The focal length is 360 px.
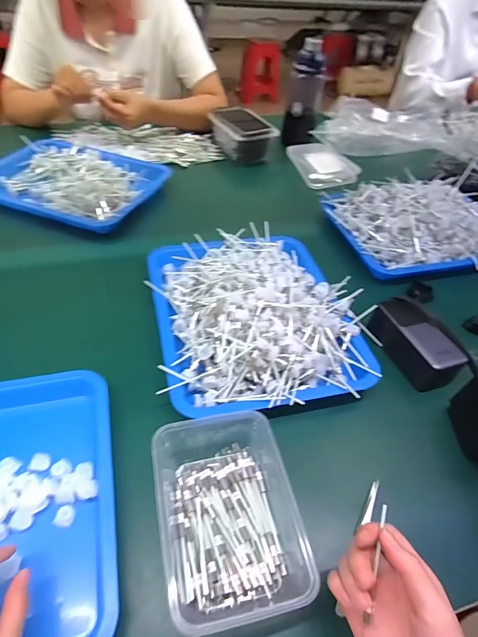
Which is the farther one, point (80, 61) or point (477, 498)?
point (80, 61)

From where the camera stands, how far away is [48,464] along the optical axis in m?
0.351

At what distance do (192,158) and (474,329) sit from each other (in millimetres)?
717

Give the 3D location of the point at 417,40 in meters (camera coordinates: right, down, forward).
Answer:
(0.582, -0.893, 1.313)

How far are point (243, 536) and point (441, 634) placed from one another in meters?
0.164

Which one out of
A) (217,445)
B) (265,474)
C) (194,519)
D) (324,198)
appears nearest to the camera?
(194,519)

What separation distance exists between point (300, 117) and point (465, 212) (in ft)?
1.585

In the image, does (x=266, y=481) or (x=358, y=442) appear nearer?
(x=266, y=481)

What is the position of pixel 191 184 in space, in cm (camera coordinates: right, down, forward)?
(-11.1, -30.1, 87.0)

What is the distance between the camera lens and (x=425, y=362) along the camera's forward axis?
1.471 feet

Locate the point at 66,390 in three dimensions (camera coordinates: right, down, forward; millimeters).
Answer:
(-199, 85, 401)

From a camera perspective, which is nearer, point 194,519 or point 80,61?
point 194,519

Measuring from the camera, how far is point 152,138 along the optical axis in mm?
962

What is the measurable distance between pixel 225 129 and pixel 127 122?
229 mm

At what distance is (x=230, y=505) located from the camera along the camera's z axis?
0.329 meters

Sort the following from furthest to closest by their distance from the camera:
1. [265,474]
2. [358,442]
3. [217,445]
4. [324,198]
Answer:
[324,198] → [358,442] → [217,445] → [265,474]

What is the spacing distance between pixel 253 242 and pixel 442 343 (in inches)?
12.77

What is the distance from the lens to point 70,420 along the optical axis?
0.381m

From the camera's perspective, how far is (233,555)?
0.292m

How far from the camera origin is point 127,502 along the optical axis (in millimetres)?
342

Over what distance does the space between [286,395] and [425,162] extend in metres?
0.870

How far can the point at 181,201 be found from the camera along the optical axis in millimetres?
838

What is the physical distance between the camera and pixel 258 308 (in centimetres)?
42.1
